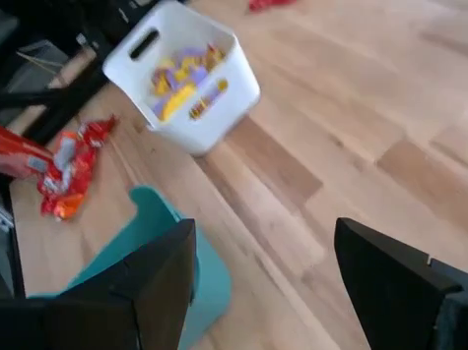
the white bin at (186, 29) observed depth (meters): 0.448
lateral correction for the white bin at (186, 29): left
